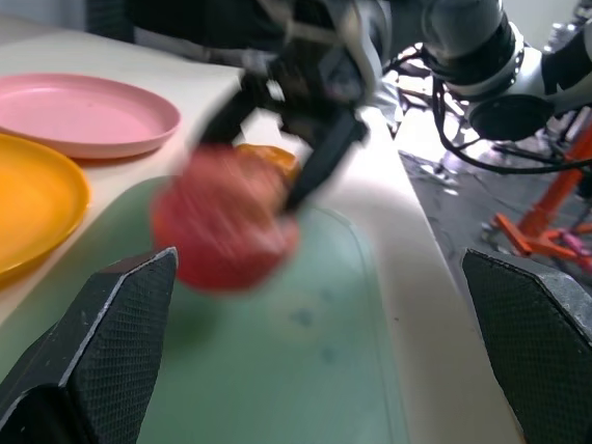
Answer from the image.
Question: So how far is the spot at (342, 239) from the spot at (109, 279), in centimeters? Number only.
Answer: 28.2

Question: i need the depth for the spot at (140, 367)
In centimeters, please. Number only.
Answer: 7.6

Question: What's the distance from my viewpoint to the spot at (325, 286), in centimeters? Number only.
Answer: 28.8

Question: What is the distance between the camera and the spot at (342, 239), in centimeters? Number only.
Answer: 34.5

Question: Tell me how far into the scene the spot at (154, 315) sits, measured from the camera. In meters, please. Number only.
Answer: 0.083

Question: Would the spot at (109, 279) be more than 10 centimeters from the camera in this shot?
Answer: no

